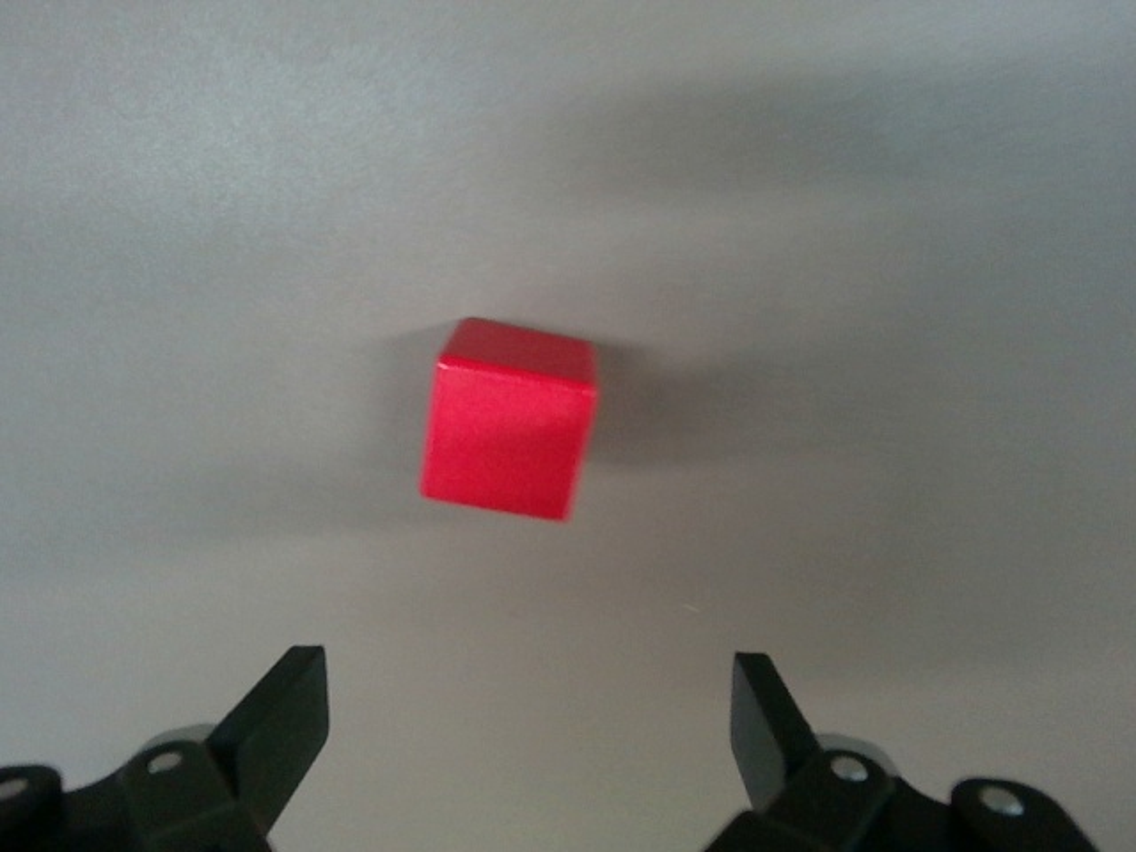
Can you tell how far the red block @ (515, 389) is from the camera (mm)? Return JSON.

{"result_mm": 214}

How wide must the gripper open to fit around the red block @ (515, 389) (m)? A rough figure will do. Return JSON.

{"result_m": 0.05}

